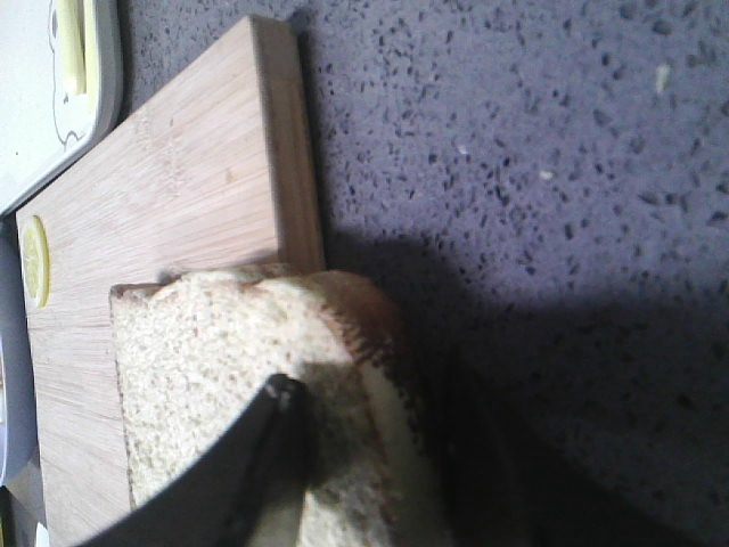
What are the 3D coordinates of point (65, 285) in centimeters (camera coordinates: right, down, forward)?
(-16.4, 1.4, 31.4)

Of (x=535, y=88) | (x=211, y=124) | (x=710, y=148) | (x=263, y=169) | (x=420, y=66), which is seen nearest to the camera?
(x=710, y=148)

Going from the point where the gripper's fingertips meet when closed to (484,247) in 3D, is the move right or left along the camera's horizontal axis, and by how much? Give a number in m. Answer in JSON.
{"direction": "right", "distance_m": 0.025}

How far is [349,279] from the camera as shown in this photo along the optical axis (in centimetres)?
13.1

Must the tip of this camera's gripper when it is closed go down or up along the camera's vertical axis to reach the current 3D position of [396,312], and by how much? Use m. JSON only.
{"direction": "up", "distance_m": 0.020}

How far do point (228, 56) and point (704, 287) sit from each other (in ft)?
0.46

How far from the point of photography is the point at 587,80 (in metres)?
0.11

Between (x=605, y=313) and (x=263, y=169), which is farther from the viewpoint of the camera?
(x=263, y=169)

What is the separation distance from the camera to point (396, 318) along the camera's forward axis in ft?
0.41

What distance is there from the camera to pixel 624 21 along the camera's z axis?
4.09 inches

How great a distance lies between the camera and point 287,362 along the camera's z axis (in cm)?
12.8

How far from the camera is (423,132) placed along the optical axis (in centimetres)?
14.0

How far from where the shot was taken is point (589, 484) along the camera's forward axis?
0.07 meters

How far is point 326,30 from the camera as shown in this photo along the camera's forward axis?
0.17 m

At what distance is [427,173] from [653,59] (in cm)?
5.4

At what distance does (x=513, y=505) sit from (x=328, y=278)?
0.07 m

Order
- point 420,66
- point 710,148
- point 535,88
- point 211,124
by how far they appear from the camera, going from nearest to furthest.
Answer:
point 710,148 < point 535,88 < point 420,66 < point 211,124

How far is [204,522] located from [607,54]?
103 mm

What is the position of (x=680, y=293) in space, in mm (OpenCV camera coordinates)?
(56, 6, 99)

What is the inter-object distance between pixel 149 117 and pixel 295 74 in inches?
3.17

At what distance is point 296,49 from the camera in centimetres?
16.9

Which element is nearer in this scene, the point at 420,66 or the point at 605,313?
the point at 605,313

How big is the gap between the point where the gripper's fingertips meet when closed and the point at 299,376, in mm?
20

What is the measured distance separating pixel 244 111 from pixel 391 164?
0.05m

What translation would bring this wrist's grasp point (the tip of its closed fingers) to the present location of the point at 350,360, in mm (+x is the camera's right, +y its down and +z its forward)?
(-5, -12, -3)

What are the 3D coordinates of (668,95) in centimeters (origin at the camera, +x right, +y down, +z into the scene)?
(5.4, -2.9, 9.9)
